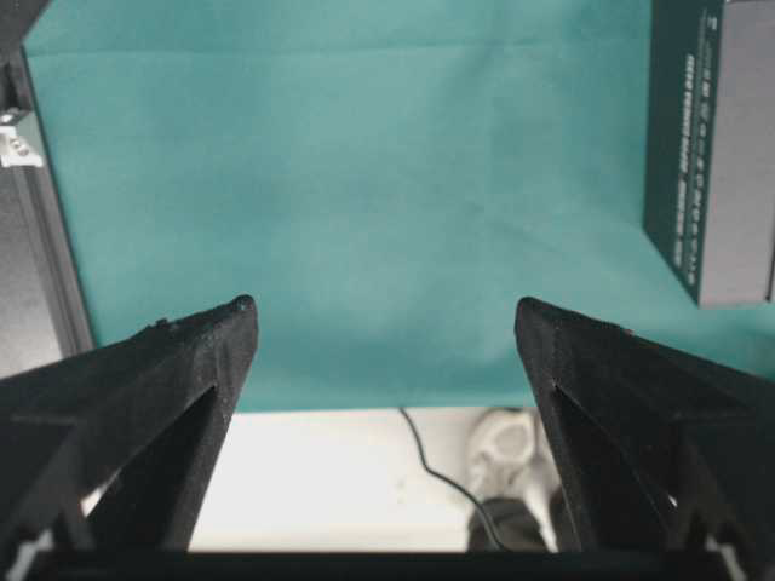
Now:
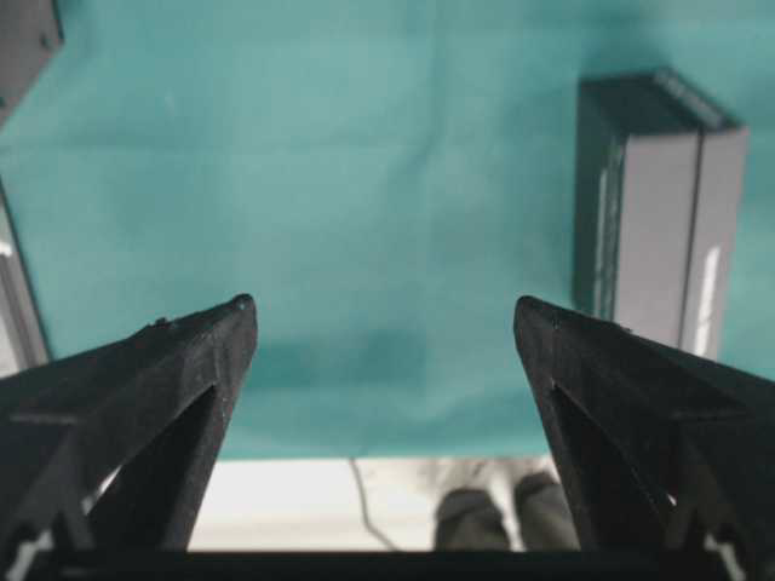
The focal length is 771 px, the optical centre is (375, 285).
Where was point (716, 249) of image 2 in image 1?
out of view
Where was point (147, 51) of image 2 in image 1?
out of view
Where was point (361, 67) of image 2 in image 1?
out of view
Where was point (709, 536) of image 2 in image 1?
on the gripper
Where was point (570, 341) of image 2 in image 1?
on the gripper
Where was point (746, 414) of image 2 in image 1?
on the gripper
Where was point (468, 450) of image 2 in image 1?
hidden
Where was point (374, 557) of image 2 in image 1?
on the gripper
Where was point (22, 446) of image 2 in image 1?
on the gripper
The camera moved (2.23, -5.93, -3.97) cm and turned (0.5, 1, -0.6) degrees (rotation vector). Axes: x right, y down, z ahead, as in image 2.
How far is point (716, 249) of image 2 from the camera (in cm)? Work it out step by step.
In image 1: out of view, so can't triangulate
Depth by eye ≈ 34.7 cm
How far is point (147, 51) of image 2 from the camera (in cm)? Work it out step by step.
In image 1: out of view, so can't triangulate
Depth by eye ≈ 38.9 cm
